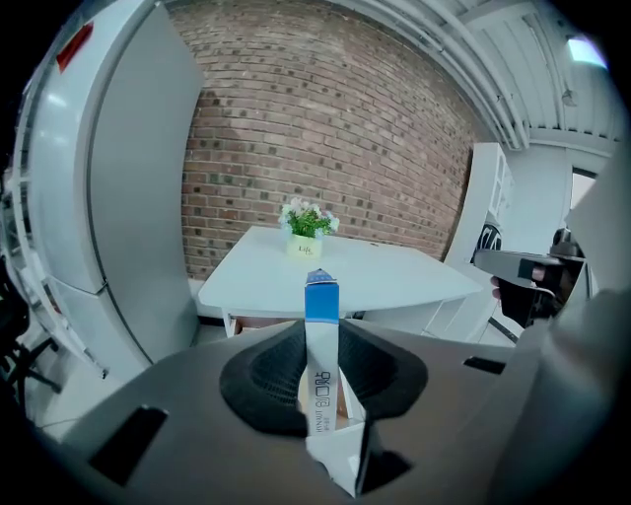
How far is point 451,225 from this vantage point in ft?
3.836

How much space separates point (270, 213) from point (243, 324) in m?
0.557

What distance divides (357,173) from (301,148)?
13.40 inches

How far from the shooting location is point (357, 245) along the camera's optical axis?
80.4cm

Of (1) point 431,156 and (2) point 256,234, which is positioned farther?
(1) point 431,156

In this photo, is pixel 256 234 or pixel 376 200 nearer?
pixel 256 234

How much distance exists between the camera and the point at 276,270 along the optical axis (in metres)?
0.383

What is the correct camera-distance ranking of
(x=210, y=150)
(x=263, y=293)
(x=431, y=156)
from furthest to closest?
1. (x=431, y=156)
2. (x=210, y=150)
3. (x=263, y=293)

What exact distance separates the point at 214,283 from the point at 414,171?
48.90 inches

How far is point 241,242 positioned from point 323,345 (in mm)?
511

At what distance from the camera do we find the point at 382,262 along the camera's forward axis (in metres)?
0.610

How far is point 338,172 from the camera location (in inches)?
29.71

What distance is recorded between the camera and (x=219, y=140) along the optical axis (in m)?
0.546

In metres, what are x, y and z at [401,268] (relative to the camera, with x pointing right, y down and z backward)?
(0.371, 0.077, -0.589)

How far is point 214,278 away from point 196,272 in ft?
2.302

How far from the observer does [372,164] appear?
77.7 centimetres

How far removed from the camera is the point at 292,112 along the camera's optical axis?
0.575 meters

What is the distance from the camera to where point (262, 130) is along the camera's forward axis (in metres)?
0.582

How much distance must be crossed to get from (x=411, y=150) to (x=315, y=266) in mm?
1033

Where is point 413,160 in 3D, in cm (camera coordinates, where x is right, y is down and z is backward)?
(67.0, -62.3, -82.1)

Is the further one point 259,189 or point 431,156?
point 431,156

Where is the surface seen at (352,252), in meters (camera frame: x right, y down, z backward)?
(0.167, 0.005, -0.667)

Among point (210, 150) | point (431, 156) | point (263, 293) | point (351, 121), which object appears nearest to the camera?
point (263, 293)
